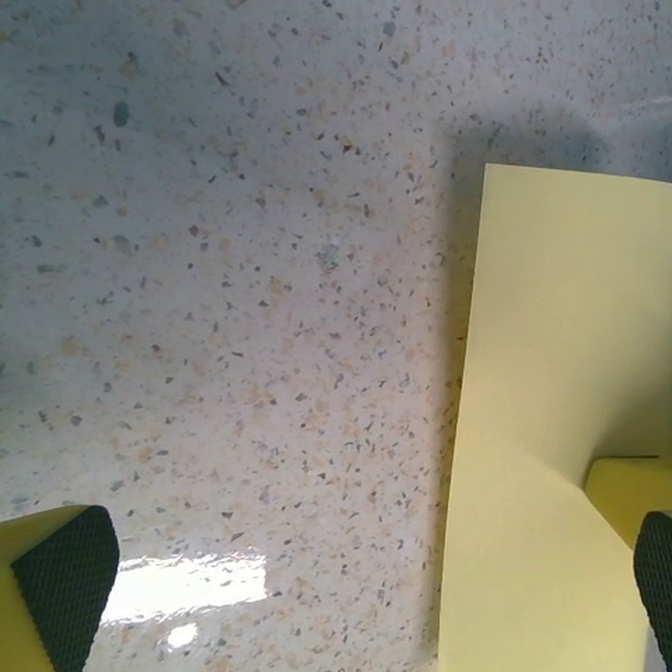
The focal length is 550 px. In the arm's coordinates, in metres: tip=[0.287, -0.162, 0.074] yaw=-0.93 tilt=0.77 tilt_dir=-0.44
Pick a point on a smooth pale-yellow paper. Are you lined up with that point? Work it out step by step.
Smooth pale-yellow paper: at (570, 367)
Spot straight below the gripper: (215, 440)
Gap right in the picture ≈ 0.117 m
Gap up in the picture ≈ 0.009 m
Picture right, in the arm's axes = (cos(yaw), sin(yaw)) = (cos(-0.93), sin(-0.93)) = (0.598, -0.802)
Picture up, in the arm's axes = (-sin(yaw), cos(yaw)) = (0.802, 0.598)
Move = gap right × picture right + gap up × picture up = 0.117 × (0.598, -0.802) + 0.009 × (0.802, 0.598) = (0.077, -0.088) m
Target = tip + move = (0.287, -0.162) + (0.077, -0.088) = (0.364, -0.250) m
Length of the move = √(0.077² + (-0.088)²) = 0.117 m
Lined up (within 0.02 m)? 0.117 ≥ 0.02, so no
